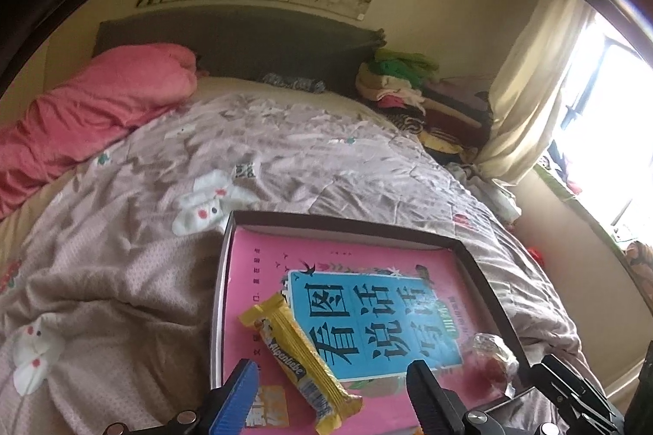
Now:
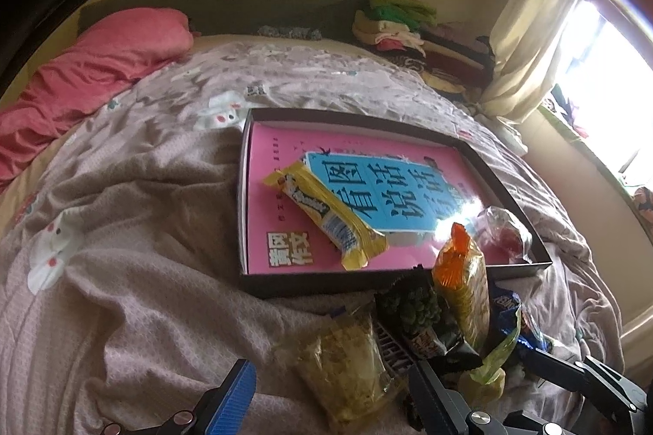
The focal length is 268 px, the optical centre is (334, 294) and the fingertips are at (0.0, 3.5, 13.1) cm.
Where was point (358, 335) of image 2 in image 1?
out of view
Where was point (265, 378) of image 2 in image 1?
out of view
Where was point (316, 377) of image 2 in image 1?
out of view
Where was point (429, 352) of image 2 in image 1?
out of view
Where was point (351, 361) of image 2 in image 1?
out of view
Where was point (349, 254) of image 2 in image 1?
[323, 420]
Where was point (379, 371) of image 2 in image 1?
out of view
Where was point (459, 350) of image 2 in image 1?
out of view
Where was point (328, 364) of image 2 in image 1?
out of view
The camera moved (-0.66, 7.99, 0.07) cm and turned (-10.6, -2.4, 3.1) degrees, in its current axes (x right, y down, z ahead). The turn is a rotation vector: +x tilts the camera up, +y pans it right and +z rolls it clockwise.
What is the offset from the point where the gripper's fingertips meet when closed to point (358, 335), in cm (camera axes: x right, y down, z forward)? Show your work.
Same point in image 1: out of view, so can't triangulate
Depth: about 13.7 cm
Right of the camera = (x - centre x) * depth / focal length = (358 - 334) * 13.7 / 268 = 1.2 cm
Down from the camera = (y - centre y) * depth / focal length = (335 - 294) * 13.7 / 268 = 2.1 cm
From the fingertips = (right, down, depth) - fingertips = (1.2, 2.1, 13.7) - (0.0, 3.5, 13.1) = (1.2, -1.4, 0.6) cm
Is that point where the fingertips would close? maybe
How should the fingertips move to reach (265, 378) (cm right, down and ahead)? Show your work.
Same point in image 1: out of view, so can't triangulate
Depth: about 13.3 cm
Right of the camera: about -3.7 cm
Down from the camera: about 4.5 cm
From the fingertips = (right, down, depth) - fingertips = (-3.7, 4.5, 13.3) - (0.0, 3.5, 13.1) = (-3.7, 1.0, 0.2) cm
Is that point where the fingertips would close? maybe
